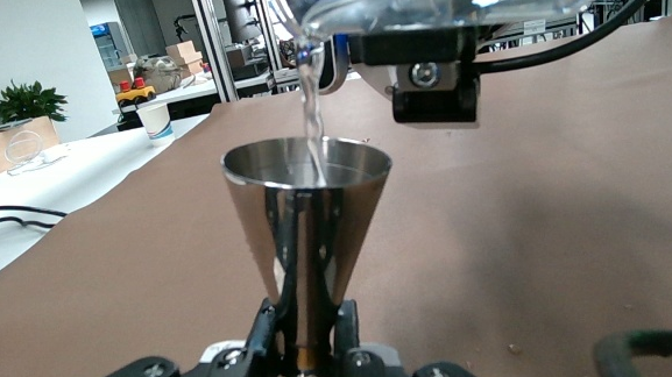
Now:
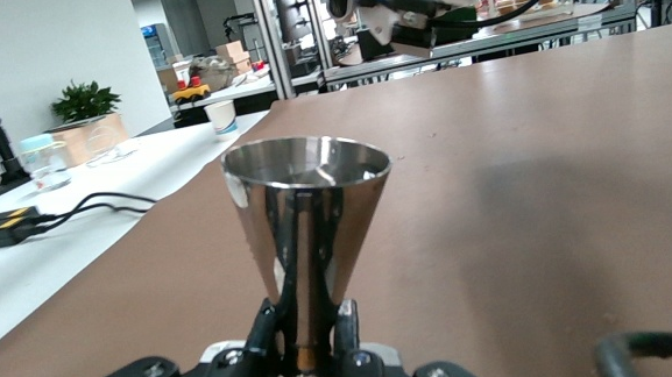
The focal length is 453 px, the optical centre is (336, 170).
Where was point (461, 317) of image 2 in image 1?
hidden
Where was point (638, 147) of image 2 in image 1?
[563, 153]
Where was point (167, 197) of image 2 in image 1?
[80, 209]
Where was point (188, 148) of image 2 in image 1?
[117, 154]
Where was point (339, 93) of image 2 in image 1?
[283, 96]
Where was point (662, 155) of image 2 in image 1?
[584, 162]
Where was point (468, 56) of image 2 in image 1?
hidden
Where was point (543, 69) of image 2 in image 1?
hidden
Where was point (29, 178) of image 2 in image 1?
out of view
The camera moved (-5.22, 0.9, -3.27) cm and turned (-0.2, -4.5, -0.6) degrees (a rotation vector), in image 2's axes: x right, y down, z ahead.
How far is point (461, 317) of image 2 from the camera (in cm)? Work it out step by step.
Match in image 1: hidden, so can't triangulate
Depth by eye ≈ 30.2 cm
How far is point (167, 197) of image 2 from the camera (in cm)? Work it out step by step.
Match in image 1: (80, 209)
Lens distortion: small
Corrected for the turn = (80, 209) rotated by (0.2, 4.5, 0.6) degrees = (125, 203)
Parallax in x = 125 - 167 = -42 px
Pixels from centre = 125 - 336 = -211 px
Depth = (focal length * move right - pixels from centre * move ahead) / parallax = (453 * (-5.22) - (-211) * (-3.27)) / (-42) = (-2364.66 - 689.97) / (-42) = -3054.63 / (-42) = 72.7 cm
